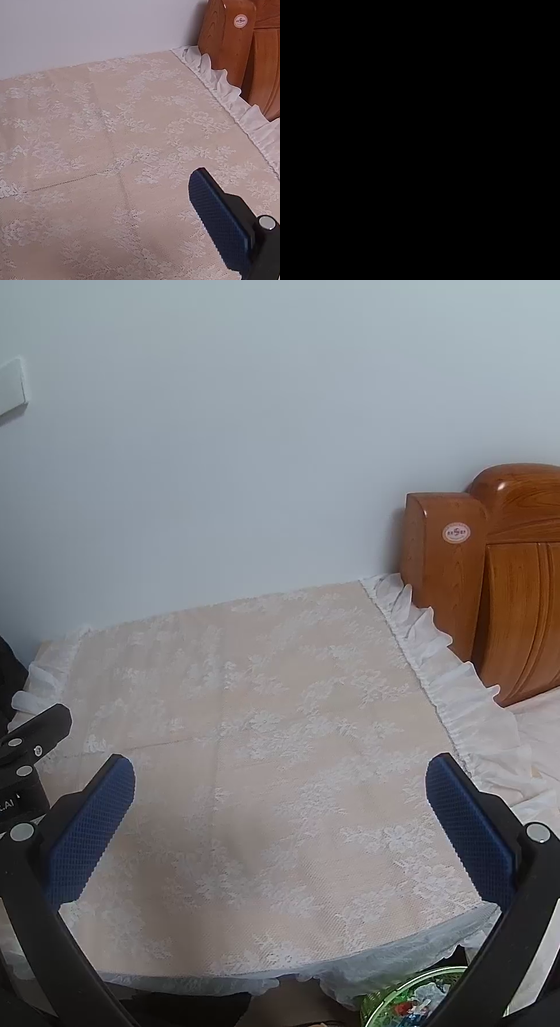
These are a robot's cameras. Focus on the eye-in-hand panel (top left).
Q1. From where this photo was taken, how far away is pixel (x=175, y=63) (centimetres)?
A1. roughly 62.6 centimetres

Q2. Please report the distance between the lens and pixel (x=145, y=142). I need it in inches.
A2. roughly 17.7 inches

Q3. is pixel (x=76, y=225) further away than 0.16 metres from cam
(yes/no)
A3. yes

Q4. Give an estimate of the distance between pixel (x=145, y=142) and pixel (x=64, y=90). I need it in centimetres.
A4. roughly 20.8 centimetres

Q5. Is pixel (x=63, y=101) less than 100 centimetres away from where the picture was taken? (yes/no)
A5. yes

